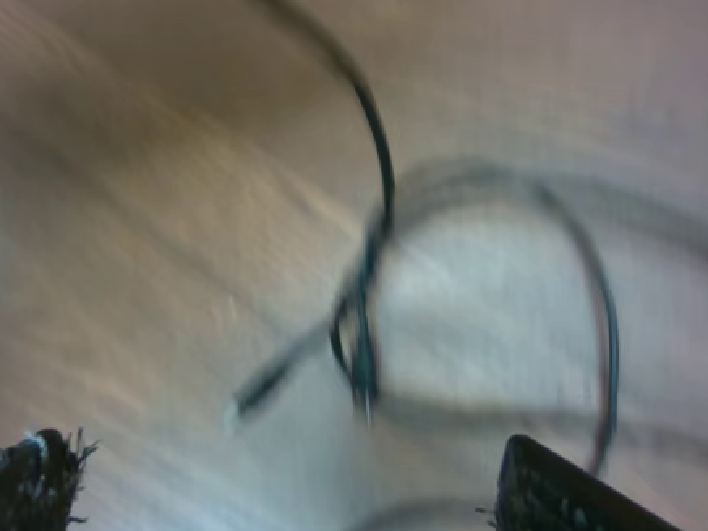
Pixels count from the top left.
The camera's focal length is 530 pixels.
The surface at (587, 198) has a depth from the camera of 29 cm.
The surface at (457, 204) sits 30 cm from the camera.
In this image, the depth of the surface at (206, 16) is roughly 34 cm.
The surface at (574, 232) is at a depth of 29 cm.
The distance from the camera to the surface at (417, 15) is 32 cm.
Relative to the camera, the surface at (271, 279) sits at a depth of 31 cm.
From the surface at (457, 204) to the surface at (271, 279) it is 11 cm.
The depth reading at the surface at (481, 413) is 28 cm.
